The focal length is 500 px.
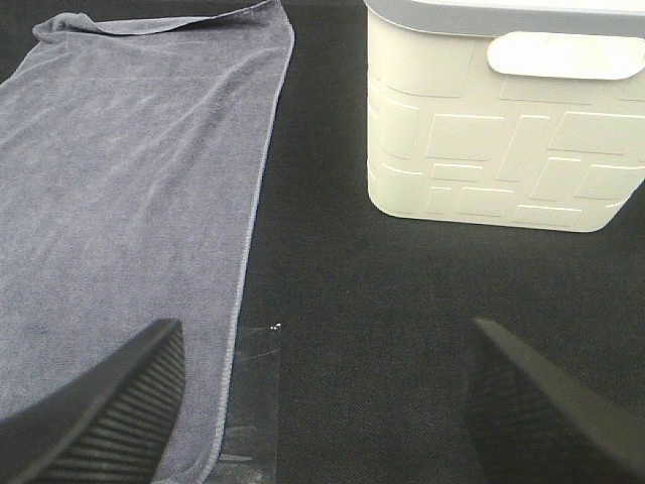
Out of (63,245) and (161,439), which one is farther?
(63,245)

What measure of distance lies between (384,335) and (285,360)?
7.5cm

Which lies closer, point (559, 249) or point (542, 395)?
point (542, 395)

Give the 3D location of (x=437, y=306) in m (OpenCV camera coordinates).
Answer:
(0.089, 0.063, 0.391)

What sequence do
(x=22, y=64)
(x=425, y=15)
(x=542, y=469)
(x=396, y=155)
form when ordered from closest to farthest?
(x=542, y=469), (x=425, y=15), (x=396, y=155), (x=22, y=64)

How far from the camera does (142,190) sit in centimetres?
46.9

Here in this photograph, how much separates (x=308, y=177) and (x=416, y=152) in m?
0.132

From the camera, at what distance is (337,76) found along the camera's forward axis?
0.581 metres

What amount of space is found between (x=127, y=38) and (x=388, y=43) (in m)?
0.441

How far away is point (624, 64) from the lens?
28.5cm

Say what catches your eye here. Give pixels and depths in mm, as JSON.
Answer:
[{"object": "cream bin", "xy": [504, 121], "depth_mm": 340}]

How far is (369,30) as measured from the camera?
0.327 metres

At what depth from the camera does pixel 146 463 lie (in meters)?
0.098

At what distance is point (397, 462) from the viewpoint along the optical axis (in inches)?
12.61

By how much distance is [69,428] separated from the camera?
7.2cm

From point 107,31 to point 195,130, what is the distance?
0.229 m

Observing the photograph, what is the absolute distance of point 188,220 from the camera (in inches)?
17.54

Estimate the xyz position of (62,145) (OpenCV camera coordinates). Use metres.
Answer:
(-0.258, -0.078, 0.505)
